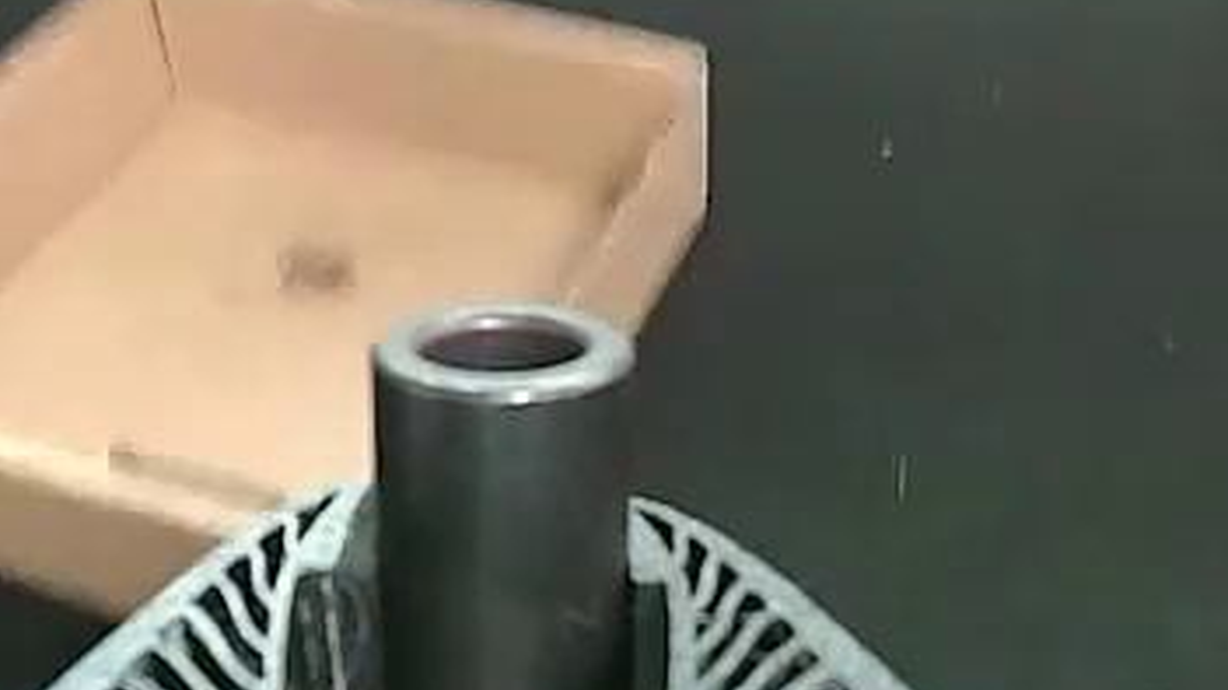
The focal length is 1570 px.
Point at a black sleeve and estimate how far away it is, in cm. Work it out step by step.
Position in the image: (498, 432)
Opposite edges: (379, 572), (627, 572)
Size in the image = 627 - 379 = 248 px
Physical size ≈ 1.9 cm
Depth = focal length × physical size / size in the image = 1570 × 1.9 / 248 = 12.0 cm
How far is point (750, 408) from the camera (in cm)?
33.6
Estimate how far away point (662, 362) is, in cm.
34.8
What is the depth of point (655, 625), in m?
0.123
